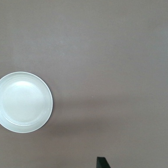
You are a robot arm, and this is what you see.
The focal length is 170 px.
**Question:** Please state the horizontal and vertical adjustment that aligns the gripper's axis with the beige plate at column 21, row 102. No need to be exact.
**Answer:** 4 in left, then 0 in up

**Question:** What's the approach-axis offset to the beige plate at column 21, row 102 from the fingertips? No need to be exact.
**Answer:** approx. 16 in

